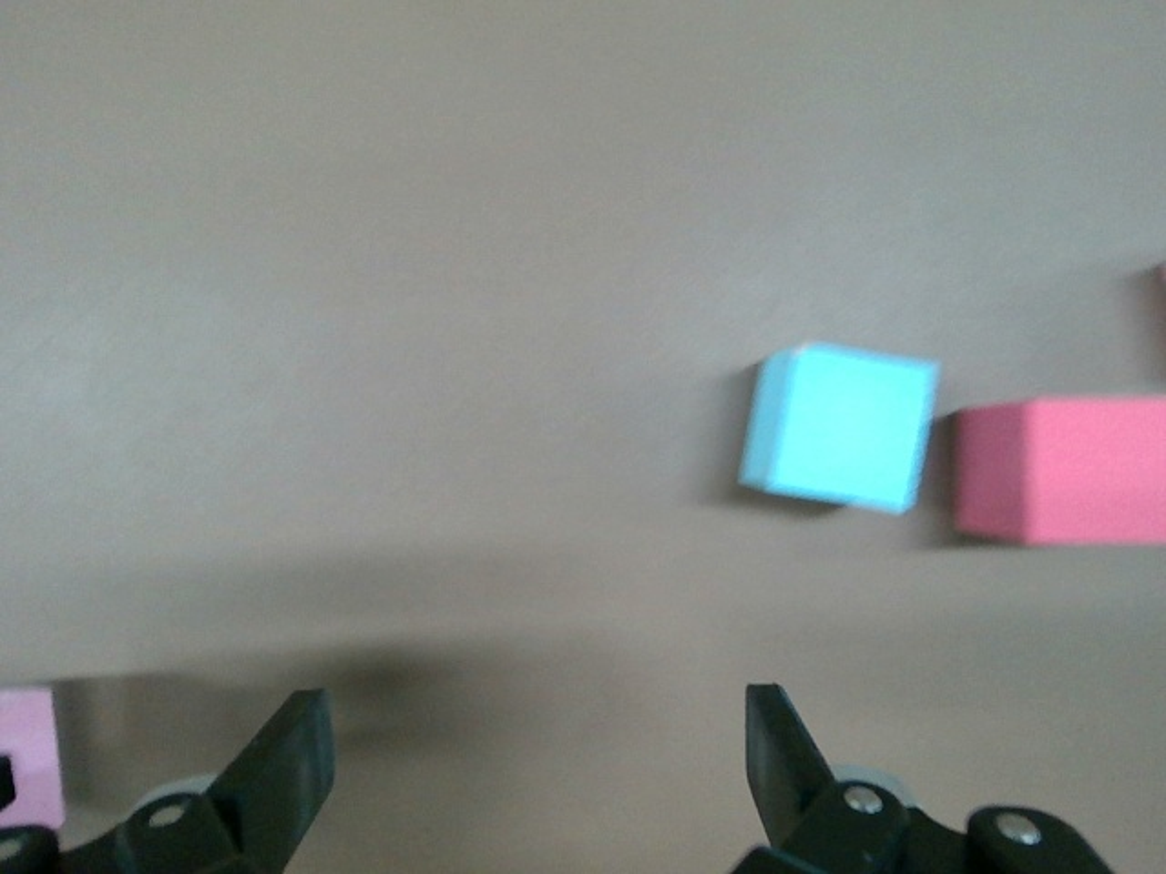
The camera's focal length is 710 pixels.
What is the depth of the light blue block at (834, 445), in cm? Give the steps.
Actual size ≈ 6.3 cm
Opposite edges: (826, 500), (851, 349)
Apparent size = √((851 - 826)² + (500 - 349)²) = 153 px
Distance from the camera = focal length × actual size / apparent size = 710 × 6.3 / 153 = 29.2 cm
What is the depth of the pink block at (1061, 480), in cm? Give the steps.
Actual size ≈ 5.9 cm
Opposite edges: (1061, 399), (1061, 543)
Apparent size = 543 - 399 = 144 px
Distance from the camera = focal length × actual size / apparent size = 710 × 5.9 / 144 = 29.1 cm
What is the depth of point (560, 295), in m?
0.350
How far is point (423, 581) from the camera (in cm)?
35.1
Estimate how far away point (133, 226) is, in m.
0.355
